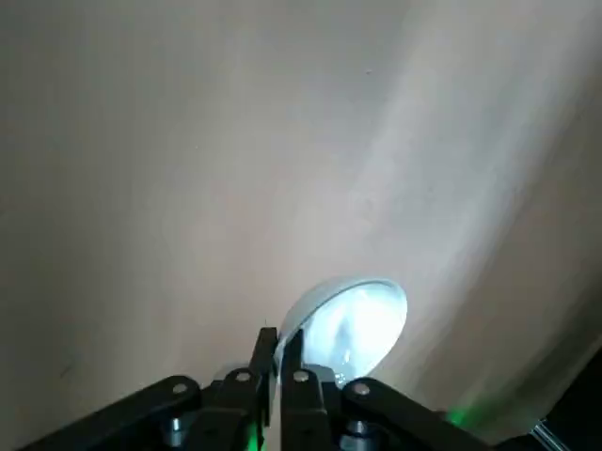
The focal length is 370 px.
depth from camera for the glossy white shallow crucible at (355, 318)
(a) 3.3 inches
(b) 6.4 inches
b
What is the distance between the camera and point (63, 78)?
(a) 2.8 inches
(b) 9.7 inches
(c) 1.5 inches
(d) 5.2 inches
b
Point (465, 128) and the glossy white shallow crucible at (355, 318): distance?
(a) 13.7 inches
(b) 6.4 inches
a
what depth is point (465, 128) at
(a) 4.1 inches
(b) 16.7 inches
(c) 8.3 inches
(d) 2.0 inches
b
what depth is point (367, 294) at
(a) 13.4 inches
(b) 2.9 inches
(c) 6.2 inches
c
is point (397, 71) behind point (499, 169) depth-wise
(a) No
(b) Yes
a
